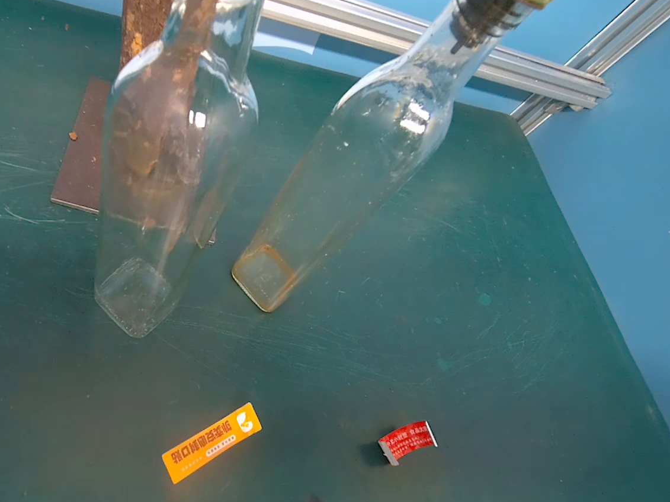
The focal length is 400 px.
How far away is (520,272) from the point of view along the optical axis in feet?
1.861

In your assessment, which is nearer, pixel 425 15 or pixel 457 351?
pixel 457 351

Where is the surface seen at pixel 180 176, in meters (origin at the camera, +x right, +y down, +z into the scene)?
(-0.062, -0.028, 0.153)

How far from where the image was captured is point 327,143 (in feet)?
0.752

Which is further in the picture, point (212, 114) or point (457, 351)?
point (457, 351)

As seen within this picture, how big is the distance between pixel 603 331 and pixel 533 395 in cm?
18.1

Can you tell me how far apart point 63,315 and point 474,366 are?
1.299 ft

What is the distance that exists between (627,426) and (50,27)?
0.748 metres

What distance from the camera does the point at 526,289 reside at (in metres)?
0.556

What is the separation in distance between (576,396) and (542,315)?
90 millimetres

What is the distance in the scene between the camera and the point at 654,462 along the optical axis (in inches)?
21.06

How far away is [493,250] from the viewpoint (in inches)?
22.02

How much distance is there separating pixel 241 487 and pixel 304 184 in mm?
204

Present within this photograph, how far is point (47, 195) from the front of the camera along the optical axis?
28.3cm

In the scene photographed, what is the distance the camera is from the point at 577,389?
0.521 metres

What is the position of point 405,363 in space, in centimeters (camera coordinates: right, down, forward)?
(6.3, 10.3, 40.4)

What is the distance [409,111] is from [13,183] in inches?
11.56

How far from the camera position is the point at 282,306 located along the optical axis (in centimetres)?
35.6

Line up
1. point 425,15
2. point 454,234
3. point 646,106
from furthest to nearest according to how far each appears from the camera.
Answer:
point 646,106 > point 425,15 > point 454,234

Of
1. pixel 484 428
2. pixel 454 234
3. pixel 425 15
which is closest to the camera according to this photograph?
pixel 484 428

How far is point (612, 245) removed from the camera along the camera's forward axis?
2.211 ft

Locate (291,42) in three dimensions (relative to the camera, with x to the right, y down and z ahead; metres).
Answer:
(-0.060, -0.242, 0.519)
